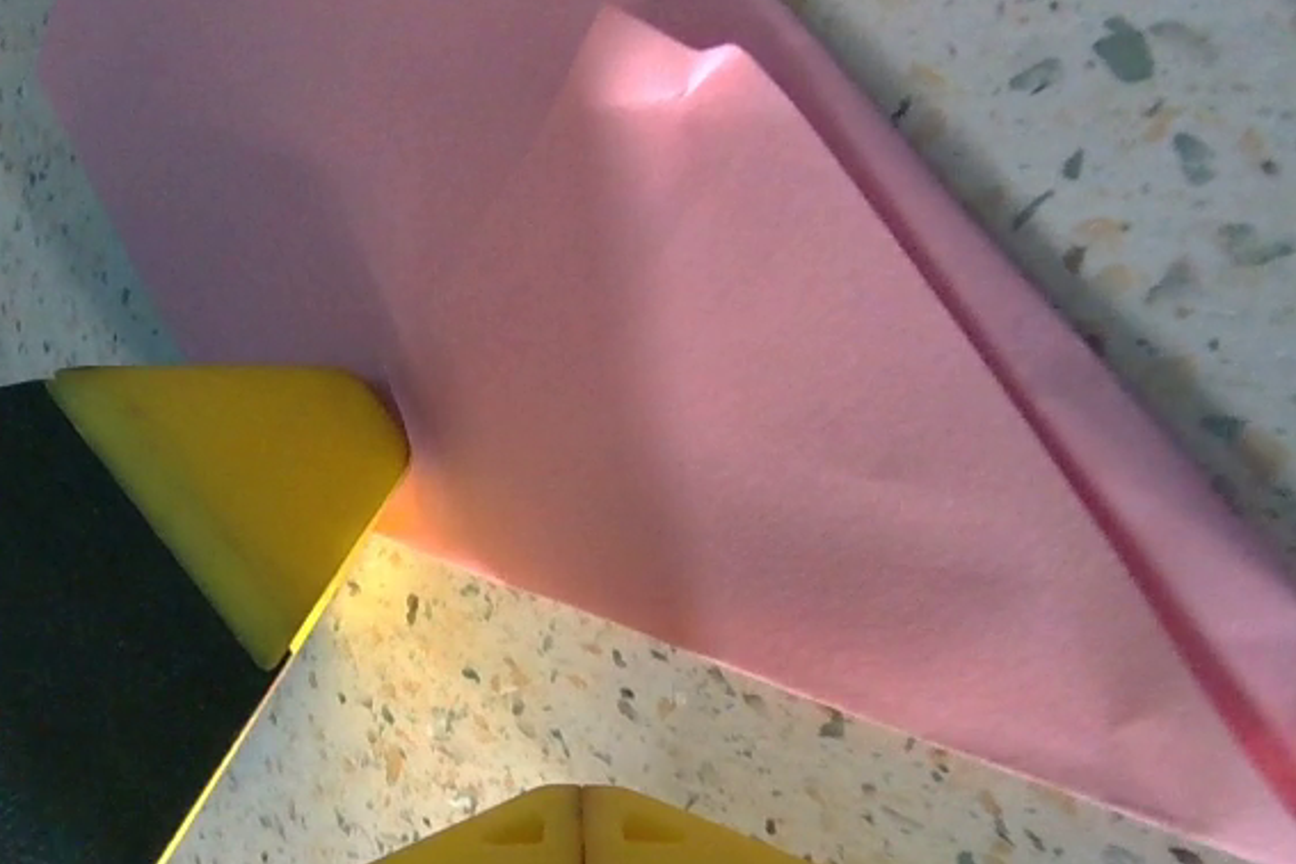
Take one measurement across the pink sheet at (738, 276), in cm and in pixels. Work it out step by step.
Physical size ≈ 6.0 cm
Endpoints: (609, 615), (824, 54)
Apparent size = √((824 − 609)² + (615 − 54)²) = 601 px
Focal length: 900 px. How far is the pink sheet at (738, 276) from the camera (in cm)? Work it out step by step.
Distance from the camera = focal length × physical size / apparent size = 900 × 6.0 / 601 = 9.0 cm
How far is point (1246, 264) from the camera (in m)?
0.063
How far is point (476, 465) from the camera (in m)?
0.111
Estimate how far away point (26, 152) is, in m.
0.173
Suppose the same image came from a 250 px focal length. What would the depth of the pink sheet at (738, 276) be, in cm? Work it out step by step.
Distance from the camera = focal length × physical size / apparent size = 250 × 6.0 / 601 = 2.5 cm
